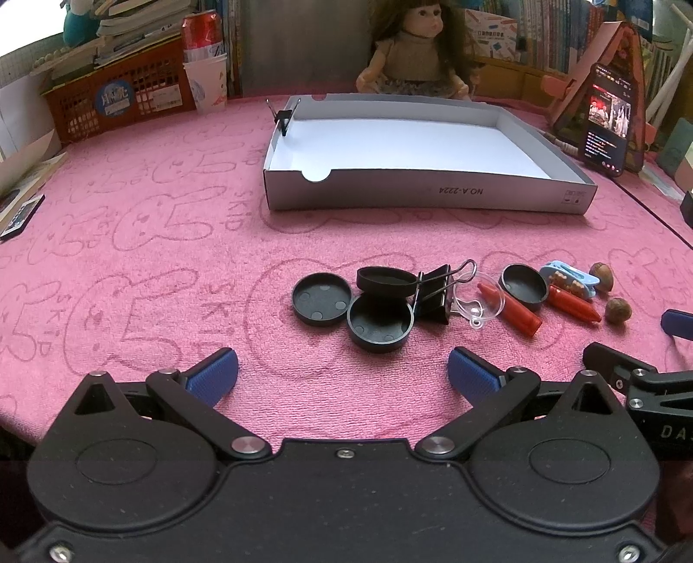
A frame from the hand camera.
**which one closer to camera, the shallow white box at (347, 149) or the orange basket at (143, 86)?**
the shallow white box

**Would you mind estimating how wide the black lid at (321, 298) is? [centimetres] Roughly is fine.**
3 centimetres

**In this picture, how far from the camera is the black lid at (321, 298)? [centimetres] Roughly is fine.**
18 centimetres

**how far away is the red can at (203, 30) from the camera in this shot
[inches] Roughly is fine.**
14 inches

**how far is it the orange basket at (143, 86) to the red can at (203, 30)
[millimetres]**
196 millimetres

